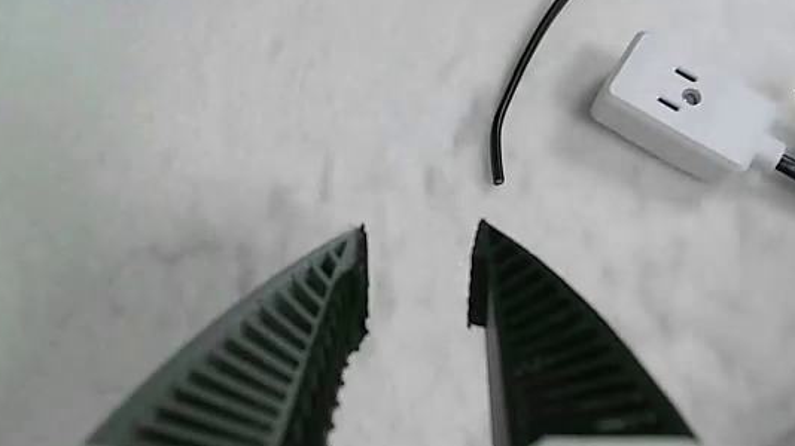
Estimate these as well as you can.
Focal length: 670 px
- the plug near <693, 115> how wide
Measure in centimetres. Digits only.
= 3.2
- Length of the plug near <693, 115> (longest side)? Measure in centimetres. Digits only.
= 5.5
